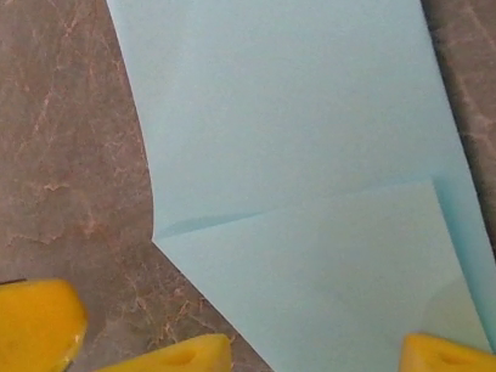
Input: Distance and direction, both horizontal and vertical, from the gripper's aim to the paper @ (266, 11)? Answer in a sentence.
Output: For the TCP to aim directly at the paper @ (266, 11), the required in-plane correction is 1.1 cm to the left and 6.0 cm up.
Input: How far forward must the end effector still travel before its fingertips draw level with the paper @ (266, 11)? Answer in a sentence.
Output: The paper @ (266, 11) lies ahead of the gripper tips, along the gripper axis, by 4.2 cm.
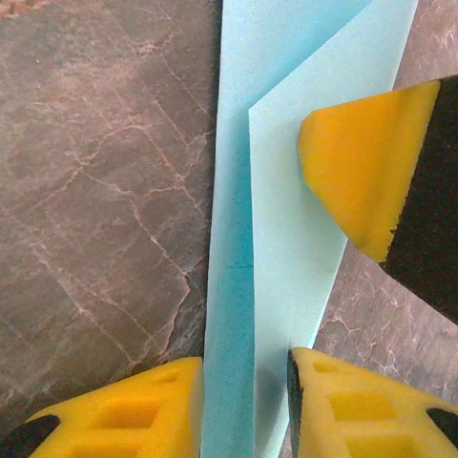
Input: Distance and direction, both horizontal and vertical, from the gripper's aim to the paper @ (270, 37)? Answer in a sentence.
Output: For the TCP to aim directly at the paper @ (270, 37), the required in-plane correction is 0.5 cm to the right and 7.5 cm up.
Input: How far forward must the end effector still travel before its fingertips draw level with the paper @ (270, 37)? Answer in a sentence.
Output: The paper @ (270, 37) lies ahead of the gripper tips, along the gripper axis, by 4.9 cm.
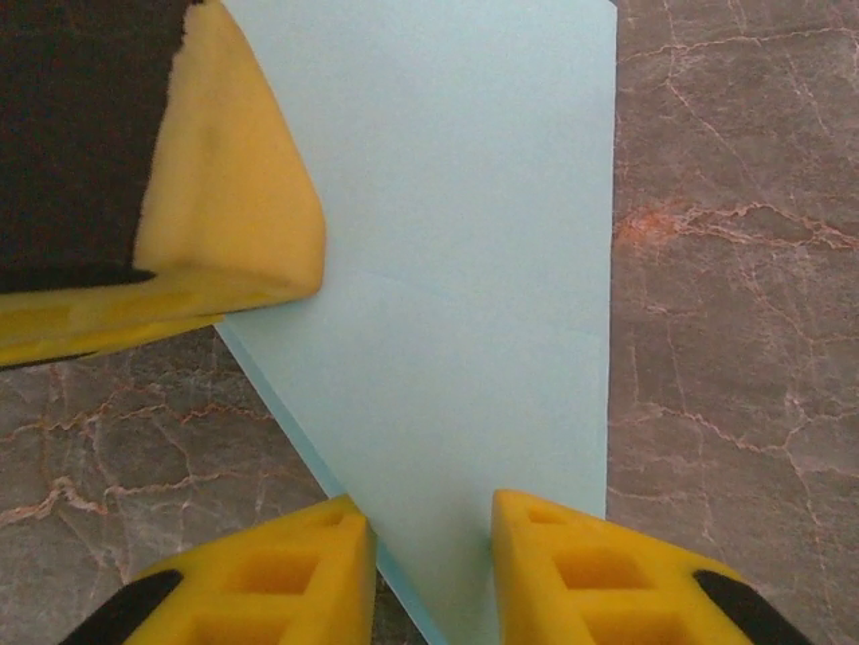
Input: Distance and direction, both horizontal and vertical, from the gripper's aim to the paper @ (439, 379)? Answer in a sentence.
Output: For the TCP to aim directly at the paper @ (439, 379), the required in-plane correction is 0.1 cm to the right and 1.8 cm up.
Input: How far forward must the end effector still travel before its fingertips draw level with the paper @ (439, 379)? Answer in a sentence.
Output: The paper @ (439, 379) lies ahead of the gripper tips, along the gripper axis, by 1.6 cm.
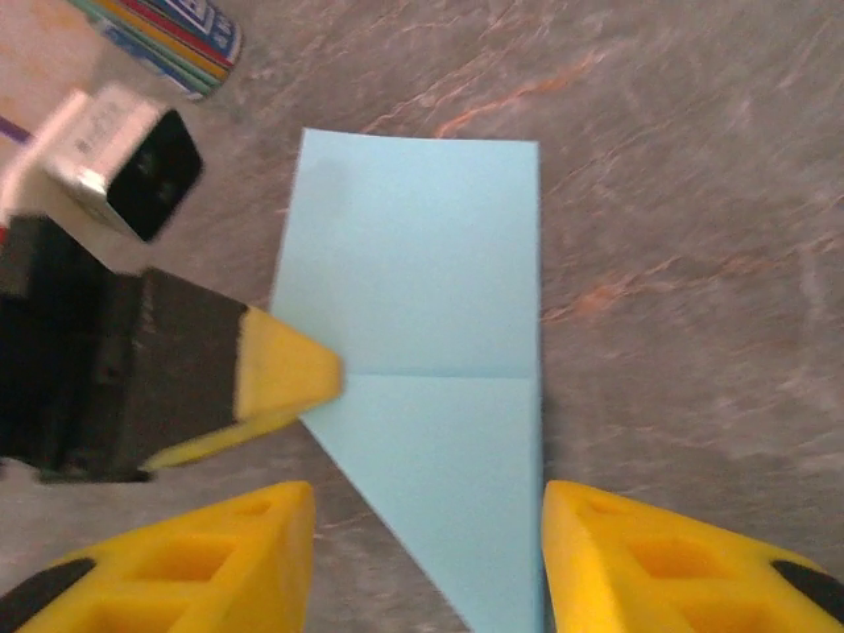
Input: Distance and direction, both horizontal and vertical, from the gripper's aim to the paper @ (409, 264)? Answer in a sentence.
Output: For the TCP to aim directly at the paper @ (409, 264), the required in-plane correction is 0.7 cm to the left and 0.1 cm up.
Input: How far forward must the end effector still travel before its fingertips draw level with the paper @ (409, 264)? Answer in a sentence.
Output: The paper @ (409, 264) lies ahead of the gripper tips, along the gripper axis, by 12.0 cm.
